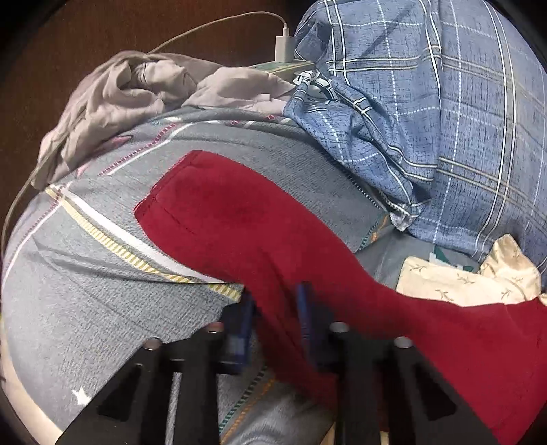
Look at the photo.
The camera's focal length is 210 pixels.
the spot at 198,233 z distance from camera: 114 mm
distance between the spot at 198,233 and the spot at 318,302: 73 mm
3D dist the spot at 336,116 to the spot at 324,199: 102 mm
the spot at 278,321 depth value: 105 mm
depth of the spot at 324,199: 183 mm
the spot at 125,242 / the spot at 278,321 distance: 97 mm
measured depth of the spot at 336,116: 202 mm
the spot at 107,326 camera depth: 80 mm
